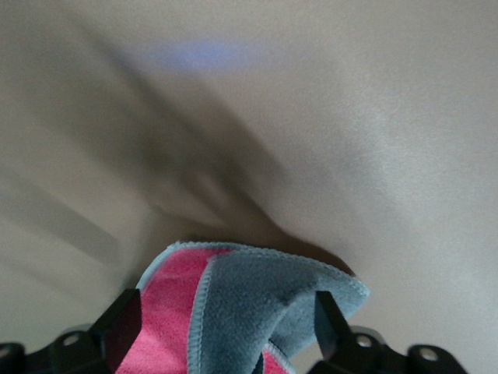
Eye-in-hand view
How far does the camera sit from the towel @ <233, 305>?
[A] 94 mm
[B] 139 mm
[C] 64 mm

B

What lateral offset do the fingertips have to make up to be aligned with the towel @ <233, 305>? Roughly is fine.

3 mm to the right

